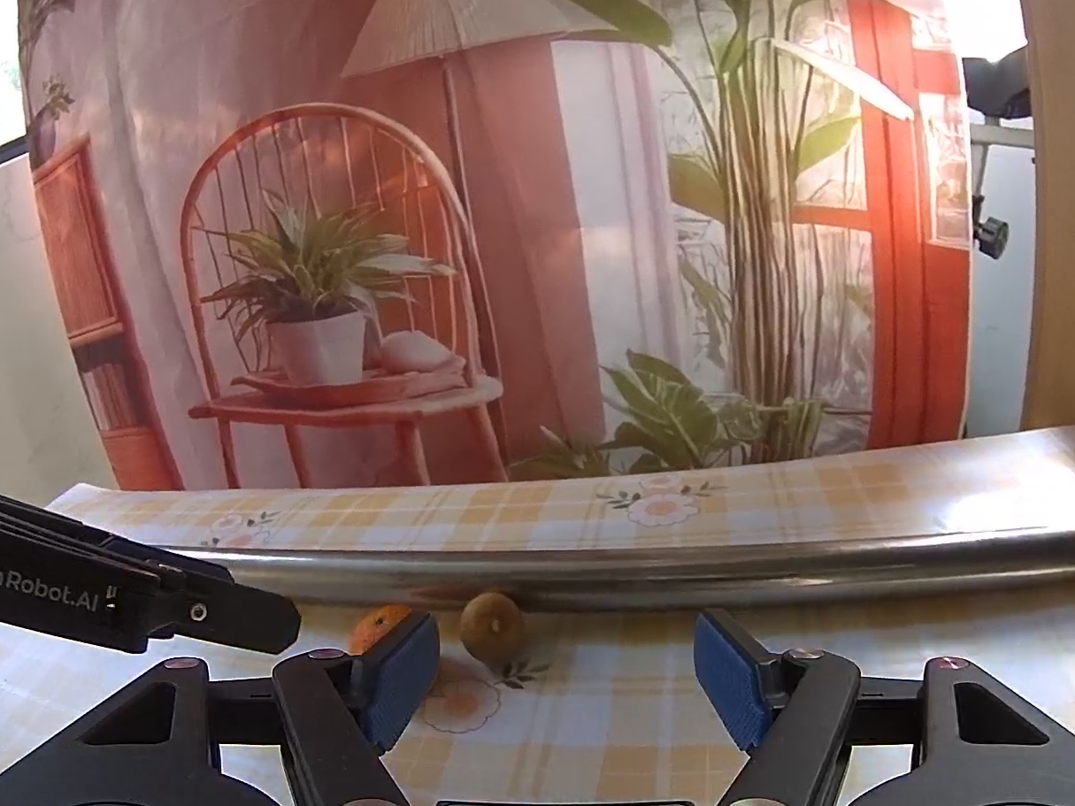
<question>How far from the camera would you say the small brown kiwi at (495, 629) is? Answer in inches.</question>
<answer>I'd say 10.2 in.</answer>
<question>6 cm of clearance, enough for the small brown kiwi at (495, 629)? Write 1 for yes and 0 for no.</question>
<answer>1</answer>
